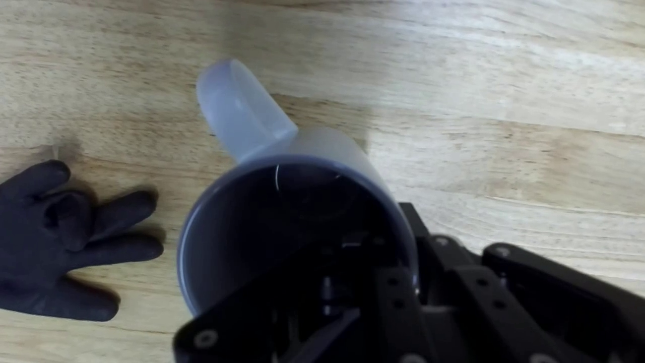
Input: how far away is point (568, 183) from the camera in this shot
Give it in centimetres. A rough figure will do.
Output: That's 25 centimetres.
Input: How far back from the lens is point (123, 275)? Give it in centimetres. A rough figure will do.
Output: 28 centimetres, roughly.
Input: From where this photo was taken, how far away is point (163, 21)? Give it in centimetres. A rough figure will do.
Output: About 22 centimetres from the camera.
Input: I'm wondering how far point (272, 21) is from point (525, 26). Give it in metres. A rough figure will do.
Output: Approximately 0.15 metres.
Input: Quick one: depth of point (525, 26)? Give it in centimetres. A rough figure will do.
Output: Around 22 centimetres.
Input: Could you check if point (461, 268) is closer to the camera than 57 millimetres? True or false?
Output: false
